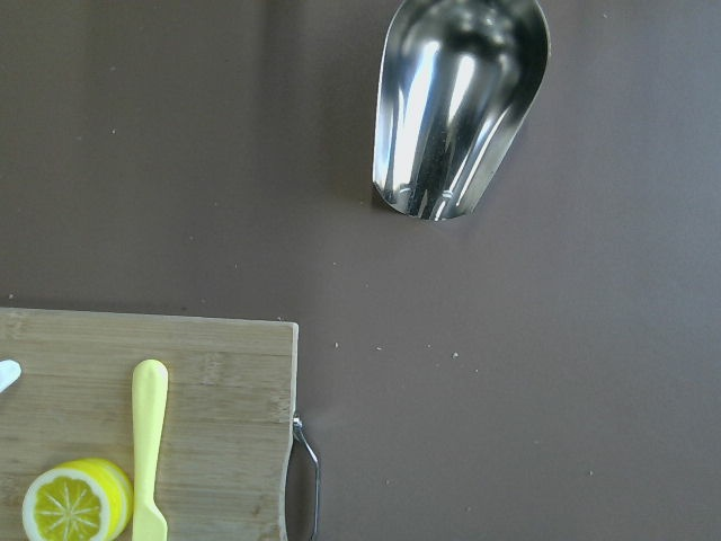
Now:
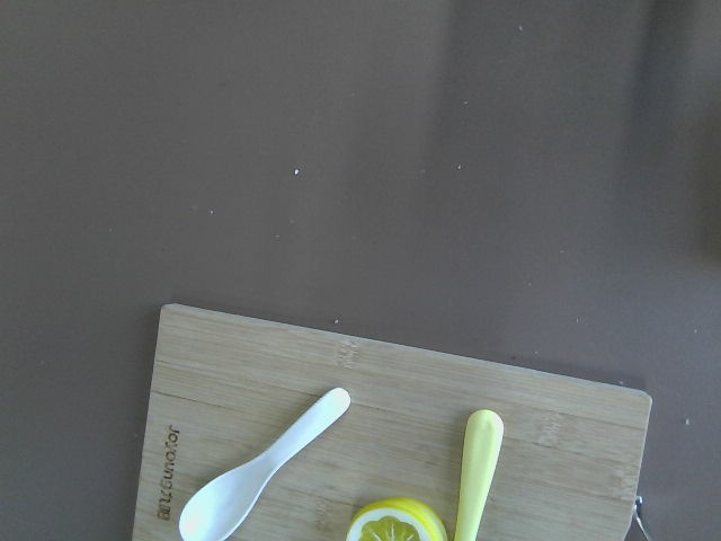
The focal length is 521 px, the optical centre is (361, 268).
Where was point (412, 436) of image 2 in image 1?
[88, 397]
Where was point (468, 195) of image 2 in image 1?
[124, 158]
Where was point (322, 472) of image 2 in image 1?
[4, 448]
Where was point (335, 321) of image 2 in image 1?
[9, 296]
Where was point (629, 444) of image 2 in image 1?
[280, 371]
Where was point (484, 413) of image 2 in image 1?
[147, 362]
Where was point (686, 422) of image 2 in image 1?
[336, 345]
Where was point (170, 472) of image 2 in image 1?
out of view
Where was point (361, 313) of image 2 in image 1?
[35, 285]
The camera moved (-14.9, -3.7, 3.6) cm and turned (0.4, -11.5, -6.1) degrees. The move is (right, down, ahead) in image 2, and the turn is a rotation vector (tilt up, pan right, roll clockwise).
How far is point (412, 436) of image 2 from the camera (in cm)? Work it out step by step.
Match in image 1: (88, 397)
Lens distortion: small
Corrected for the turn = (88, 397) rotated by (-0.4, 11.5, 6.1) degrees = (199, 368)
Shift in x = 199 - 412 = -213 px
Pixels from centre = 199 - 361 = -162 px
Depth = (focal length * move right - pixels from centre * move ahead) / shift = (521 * (-14.9) - (-162) * 3.6) / (-213) = (-7762.9 - (-583.2)) / (-213) = -7179.7 / (-213) = 33.7 cm
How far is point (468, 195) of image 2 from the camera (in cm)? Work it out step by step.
Match in image 1: (124, 158)
Lens distortion: small
Corrected for the turn = (124, 158) rotated by (-0.4, 11.5, 6.1) degrees = (253, 151)
Shift in x = 253 - 468 = -215 px
Pixels from centre = 253 - 361 = -108 px
Depth = (focal length * move right - pixels from centre * move ahead) / shift = (521 * (-14.9) - (-108) * 3.6) / (-215) = (-7762.9 - (-388.8)) / (-215) = -7374.1 / (-215) = 34.3 cm
